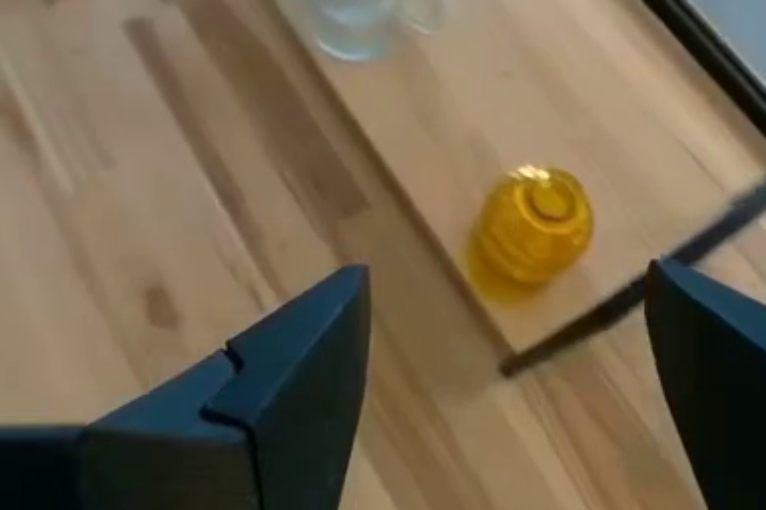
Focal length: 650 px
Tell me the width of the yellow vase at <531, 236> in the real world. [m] Maybe 0.061m.
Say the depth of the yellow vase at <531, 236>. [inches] The yellow vase at <531, 236> sits about 13.1in away.
